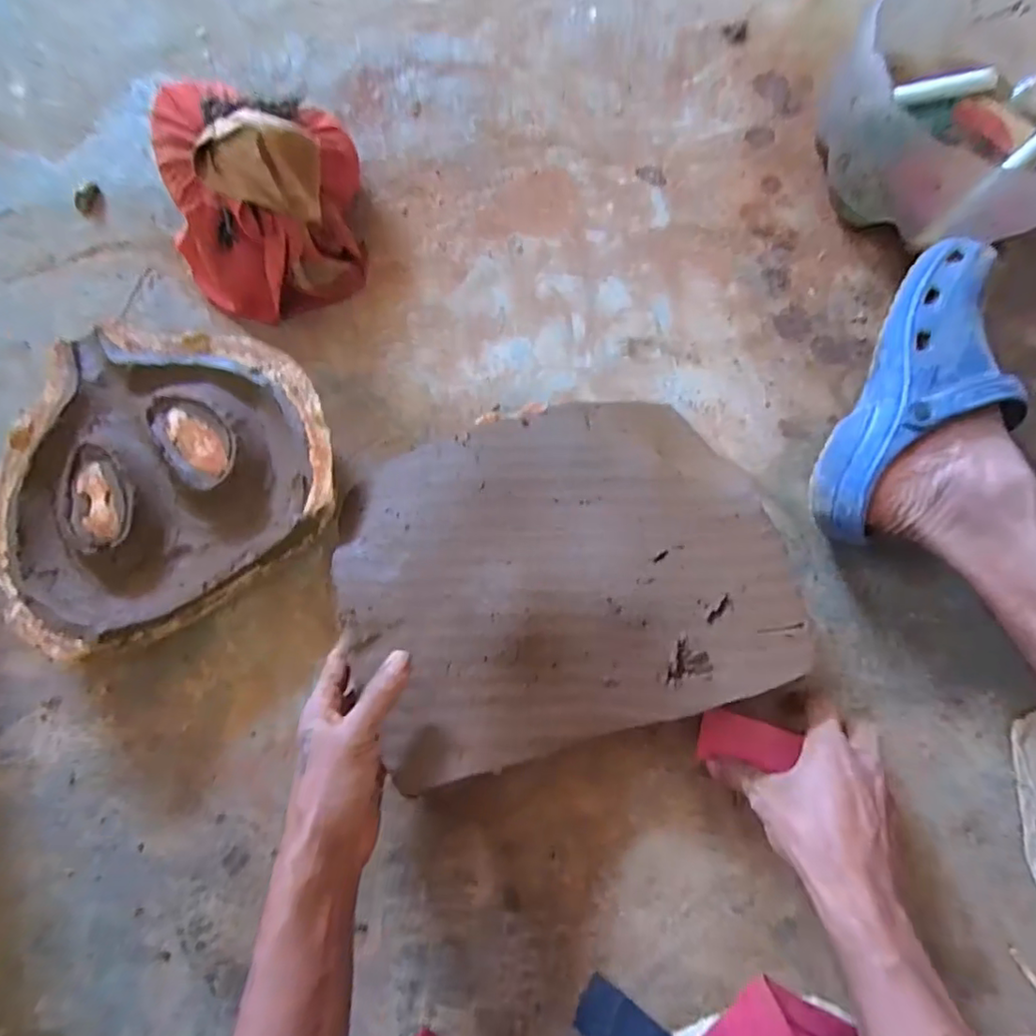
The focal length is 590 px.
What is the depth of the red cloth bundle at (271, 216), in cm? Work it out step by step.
Edges: (260, 98), (261, 324)
Actual size ≈ 20.1 cm
Size in the image = sqrt((261 - 260)^2 + (324 - 98)^2) = 226 px
Depth = focal length * actual size / size in the image = 590 * 20.1 / 226 = 52.5 cm
